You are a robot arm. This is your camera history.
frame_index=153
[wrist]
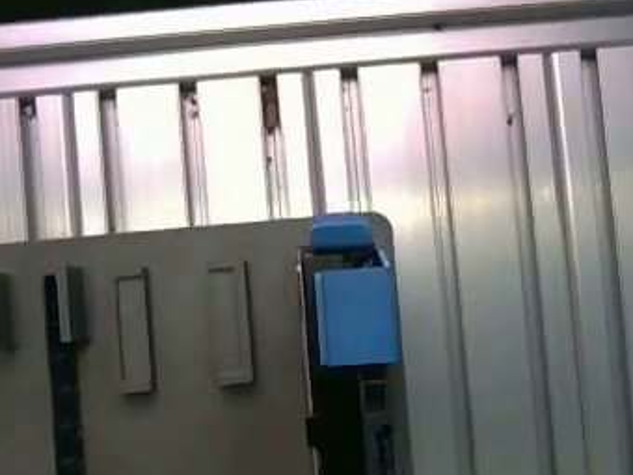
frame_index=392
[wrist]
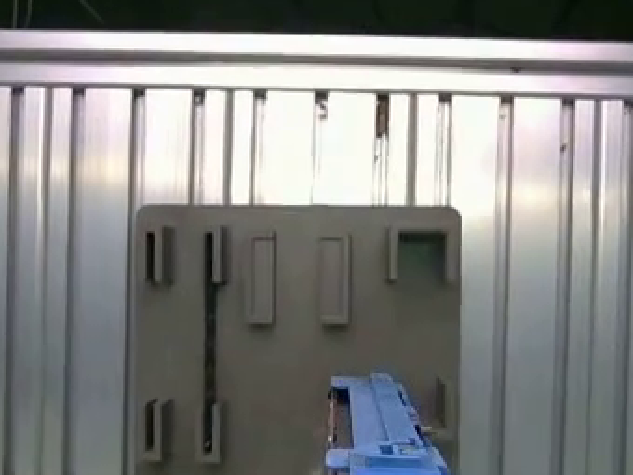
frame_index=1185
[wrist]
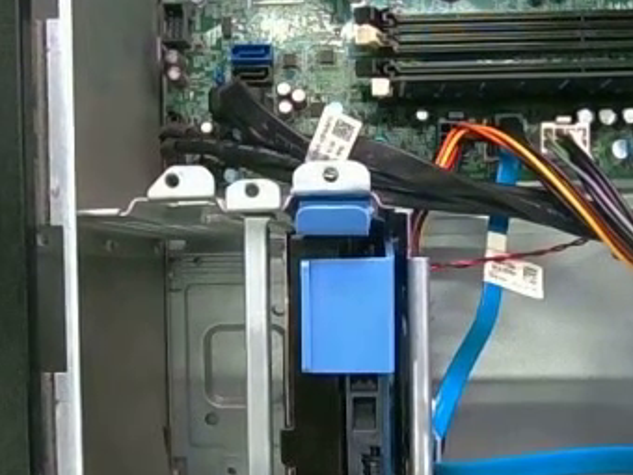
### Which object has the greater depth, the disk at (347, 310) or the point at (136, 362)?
the point at (136, 362)

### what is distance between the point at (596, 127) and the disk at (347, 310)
17.8 cm

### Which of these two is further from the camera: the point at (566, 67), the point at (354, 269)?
the point at (566, 67)

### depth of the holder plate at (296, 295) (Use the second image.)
47.0 cm

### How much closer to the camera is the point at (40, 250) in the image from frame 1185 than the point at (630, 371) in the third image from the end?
19.5 cm

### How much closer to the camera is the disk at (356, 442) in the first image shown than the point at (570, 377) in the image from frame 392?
26.7 cm

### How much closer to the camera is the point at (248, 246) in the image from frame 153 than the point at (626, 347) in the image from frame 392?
11.3 cm

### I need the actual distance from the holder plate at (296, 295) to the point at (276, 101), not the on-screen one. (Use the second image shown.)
12.7 cm

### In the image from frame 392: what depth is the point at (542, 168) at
47.8 cm

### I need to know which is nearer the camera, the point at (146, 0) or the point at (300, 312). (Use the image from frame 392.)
the point at (300, 312)

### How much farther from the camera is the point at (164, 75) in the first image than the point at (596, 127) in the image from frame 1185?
7.6 cm

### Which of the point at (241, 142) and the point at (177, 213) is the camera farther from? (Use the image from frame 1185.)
the point at (241, 142)

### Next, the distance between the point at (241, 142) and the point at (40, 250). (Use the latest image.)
11.7 cm

